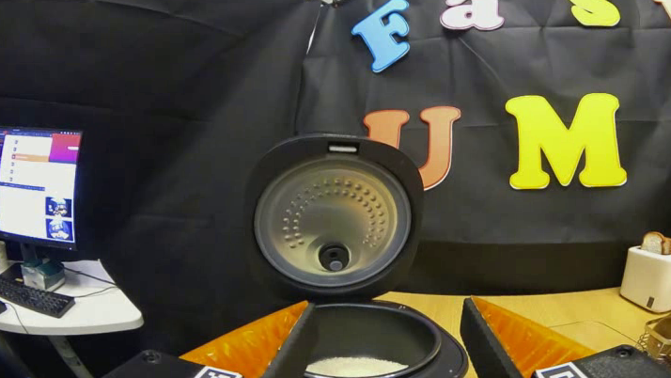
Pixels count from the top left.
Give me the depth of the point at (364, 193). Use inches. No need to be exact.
14

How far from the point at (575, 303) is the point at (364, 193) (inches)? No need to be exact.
25

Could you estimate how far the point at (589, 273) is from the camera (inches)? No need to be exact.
21

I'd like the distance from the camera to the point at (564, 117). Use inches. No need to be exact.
23

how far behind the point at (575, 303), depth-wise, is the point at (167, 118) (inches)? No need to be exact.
12

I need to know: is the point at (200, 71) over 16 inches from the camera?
Yes

